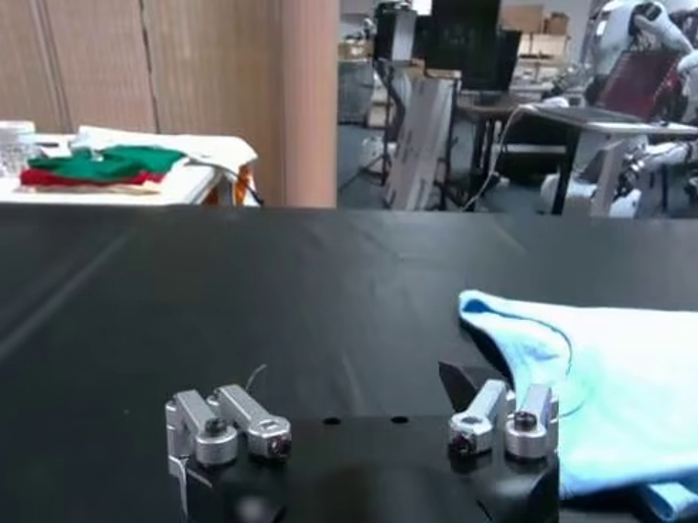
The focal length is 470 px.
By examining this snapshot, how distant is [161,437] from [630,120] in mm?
1925

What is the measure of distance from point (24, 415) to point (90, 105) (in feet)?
6.10

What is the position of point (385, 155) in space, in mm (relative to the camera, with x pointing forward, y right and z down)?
(3731, 291, -841)

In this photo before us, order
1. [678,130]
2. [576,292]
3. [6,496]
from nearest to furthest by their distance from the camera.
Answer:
[6,496], [576,292], [678,130]

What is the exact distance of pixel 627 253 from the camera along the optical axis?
61.5cm

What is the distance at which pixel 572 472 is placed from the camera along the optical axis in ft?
0.89

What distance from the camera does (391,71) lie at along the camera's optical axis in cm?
340.3

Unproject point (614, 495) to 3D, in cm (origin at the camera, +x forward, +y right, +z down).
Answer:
(26.9, 15.4, 13.5)

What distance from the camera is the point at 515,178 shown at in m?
3.98

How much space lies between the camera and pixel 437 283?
519 mm

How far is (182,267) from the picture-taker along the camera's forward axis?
1.744ft

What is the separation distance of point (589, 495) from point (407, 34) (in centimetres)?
313.4

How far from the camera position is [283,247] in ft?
1.95

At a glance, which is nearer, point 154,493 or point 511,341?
point 154,493

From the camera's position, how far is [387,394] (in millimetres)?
348

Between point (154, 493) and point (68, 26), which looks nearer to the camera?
point (154, 493)

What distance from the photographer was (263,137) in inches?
78.18

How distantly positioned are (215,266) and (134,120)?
1497 mm

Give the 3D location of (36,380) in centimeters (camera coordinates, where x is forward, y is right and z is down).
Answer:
(34.7, -23.8, 9.0)

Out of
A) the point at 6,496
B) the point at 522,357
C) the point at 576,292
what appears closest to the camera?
the point at 6,496

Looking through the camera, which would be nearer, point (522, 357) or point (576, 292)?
point (522, 357)

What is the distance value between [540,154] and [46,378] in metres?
4.02

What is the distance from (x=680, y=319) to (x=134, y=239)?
2.009 ft
